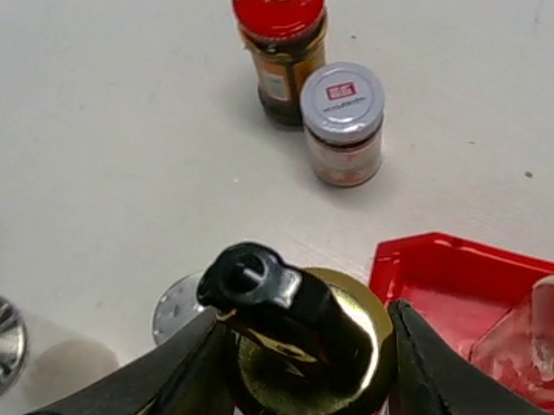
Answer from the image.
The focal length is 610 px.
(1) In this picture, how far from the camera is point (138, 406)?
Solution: 0.082 m.
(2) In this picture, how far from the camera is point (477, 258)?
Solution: 0.407 m.
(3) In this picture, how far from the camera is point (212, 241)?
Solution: 0.516 m.
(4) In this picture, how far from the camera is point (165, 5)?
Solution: 0.618 m.
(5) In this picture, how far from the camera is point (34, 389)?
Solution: 0.394 m.
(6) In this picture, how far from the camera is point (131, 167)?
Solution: 0.553 m.
